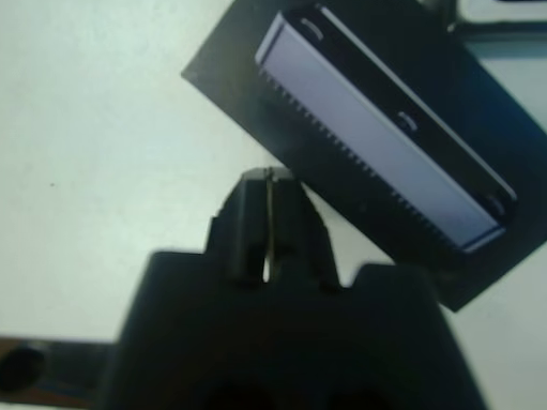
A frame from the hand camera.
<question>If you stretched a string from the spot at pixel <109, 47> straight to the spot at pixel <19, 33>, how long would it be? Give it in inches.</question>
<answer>1.5</answer>
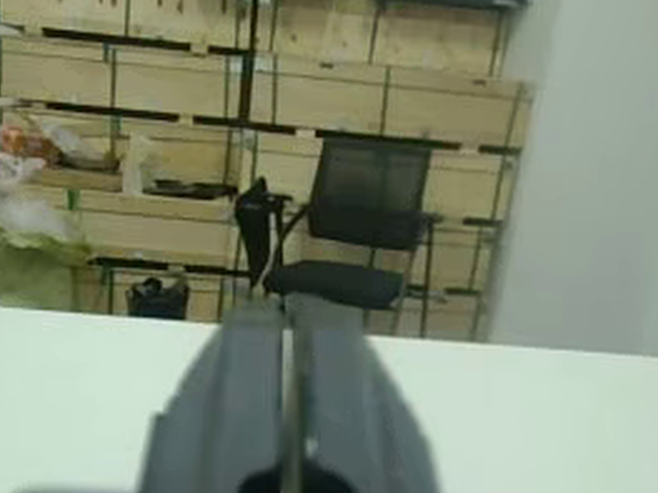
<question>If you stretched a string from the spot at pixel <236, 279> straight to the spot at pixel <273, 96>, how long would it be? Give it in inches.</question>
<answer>27.2</answer>
